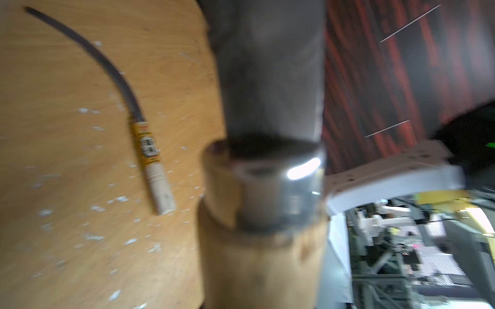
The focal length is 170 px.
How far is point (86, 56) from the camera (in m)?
0.236
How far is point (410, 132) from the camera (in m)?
0.515
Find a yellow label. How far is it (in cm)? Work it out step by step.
Position in the image: (145, 140)
Endpoints: (137, 122), (153, 163)
Size in the image = √((153 − 137)² + (163 − 122)²) = 44 px
Real size ≈ 5.9 cm
Depth = focal length × real size / size in the image = 170 × 5.9 / 44 = 22.8 cm
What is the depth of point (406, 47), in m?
0.436
